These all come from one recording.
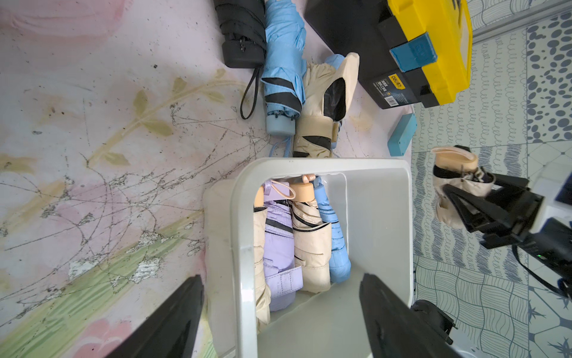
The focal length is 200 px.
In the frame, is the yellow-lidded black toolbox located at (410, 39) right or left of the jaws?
right
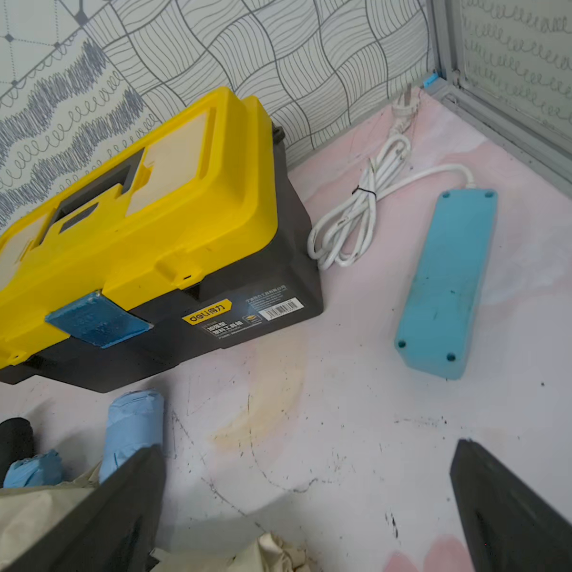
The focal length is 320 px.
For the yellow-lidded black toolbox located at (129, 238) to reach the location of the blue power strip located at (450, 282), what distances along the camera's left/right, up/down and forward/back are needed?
24.3 cm to the right / 3.0 cm down / 2.9 cm forward
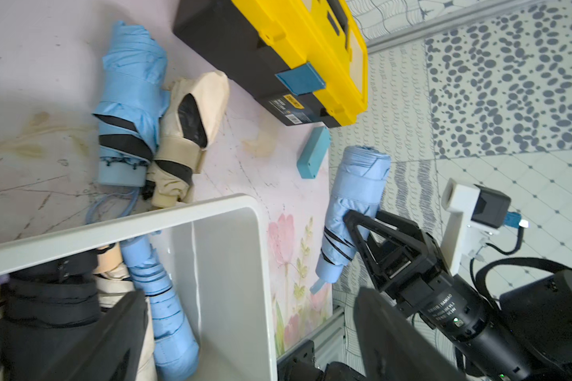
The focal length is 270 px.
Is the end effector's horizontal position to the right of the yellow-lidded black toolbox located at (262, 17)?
no
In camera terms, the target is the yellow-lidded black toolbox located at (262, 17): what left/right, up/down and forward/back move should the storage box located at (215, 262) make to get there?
5.7 cm to the right / 27.4 cm up / 0.5 cm back
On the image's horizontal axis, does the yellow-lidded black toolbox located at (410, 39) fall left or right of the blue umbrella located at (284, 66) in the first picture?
right
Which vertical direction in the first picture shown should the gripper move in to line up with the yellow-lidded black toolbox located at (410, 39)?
up
